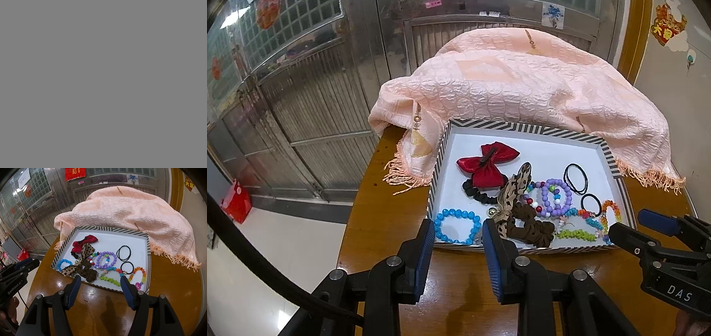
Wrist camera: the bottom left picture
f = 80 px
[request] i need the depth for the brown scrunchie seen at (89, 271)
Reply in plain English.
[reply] The camera is separated from the brown scrunchie seen at (89, 271) by 24.1 cm.
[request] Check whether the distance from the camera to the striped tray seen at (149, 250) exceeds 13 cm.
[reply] yes
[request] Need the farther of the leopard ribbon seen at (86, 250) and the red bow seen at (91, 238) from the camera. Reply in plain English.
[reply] Of the leopard ribbon seen at (86, 250) and the red bow seen at (91, 238), the camera is farther from the red bow.
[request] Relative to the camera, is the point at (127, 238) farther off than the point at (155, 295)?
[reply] yes
